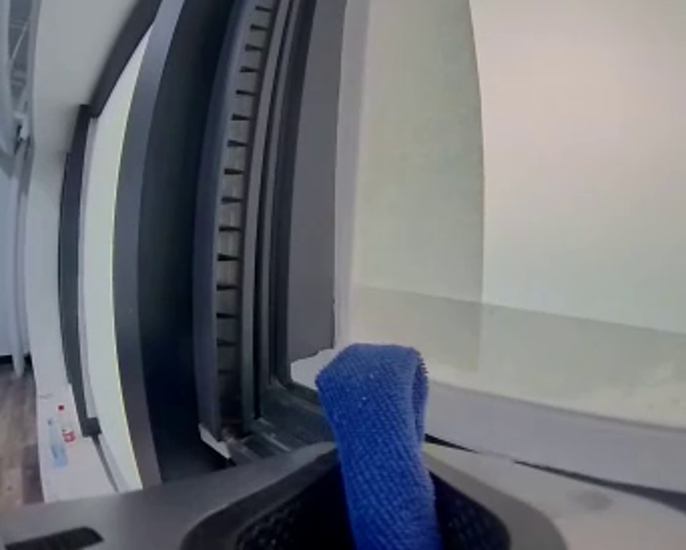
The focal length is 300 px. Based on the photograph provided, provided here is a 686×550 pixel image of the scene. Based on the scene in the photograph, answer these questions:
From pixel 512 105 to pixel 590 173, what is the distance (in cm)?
5.3

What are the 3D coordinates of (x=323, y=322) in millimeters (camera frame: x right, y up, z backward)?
(-12, -28, -182)

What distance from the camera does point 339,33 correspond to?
0.174 meters

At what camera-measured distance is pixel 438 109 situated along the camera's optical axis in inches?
6.21

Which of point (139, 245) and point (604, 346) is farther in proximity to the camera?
point (139, 245)

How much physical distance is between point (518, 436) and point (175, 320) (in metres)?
0.176

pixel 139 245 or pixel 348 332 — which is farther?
pixel 348 332

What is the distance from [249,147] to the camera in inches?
5.99

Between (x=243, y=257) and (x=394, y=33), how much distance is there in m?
0.178

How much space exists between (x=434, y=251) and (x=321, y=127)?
98 mm

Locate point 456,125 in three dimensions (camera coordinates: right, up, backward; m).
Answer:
(0.060, 0.083, -0.151)

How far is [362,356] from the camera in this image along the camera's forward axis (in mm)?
90

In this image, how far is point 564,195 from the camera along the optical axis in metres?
0.117

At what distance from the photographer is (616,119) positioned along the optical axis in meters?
0.100

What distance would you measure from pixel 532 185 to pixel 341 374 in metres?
0.124

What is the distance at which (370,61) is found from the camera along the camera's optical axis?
0.187m

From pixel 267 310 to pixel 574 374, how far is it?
157 millimetres

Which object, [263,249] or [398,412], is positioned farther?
[263,249]

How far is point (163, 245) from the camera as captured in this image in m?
0.153

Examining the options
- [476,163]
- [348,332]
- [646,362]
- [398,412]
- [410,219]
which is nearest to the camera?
[398,412]

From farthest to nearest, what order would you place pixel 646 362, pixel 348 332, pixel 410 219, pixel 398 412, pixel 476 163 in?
pixel 348 332 → pixel 410 219 → pixel 476 163 → pixel 646 362 → pixel 398 412

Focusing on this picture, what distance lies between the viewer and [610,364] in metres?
0.101

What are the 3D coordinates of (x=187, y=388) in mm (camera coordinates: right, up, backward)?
(-91, -64, -160)
